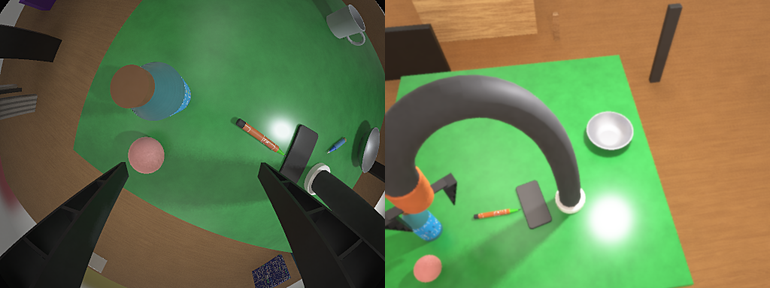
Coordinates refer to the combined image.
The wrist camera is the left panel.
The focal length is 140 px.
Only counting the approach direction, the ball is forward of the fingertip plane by 0.11 m.
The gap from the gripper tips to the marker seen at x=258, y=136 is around 0.20 m.
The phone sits 0.29 m from the gripper's fingertips.
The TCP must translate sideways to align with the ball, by 0.07 m to the left.
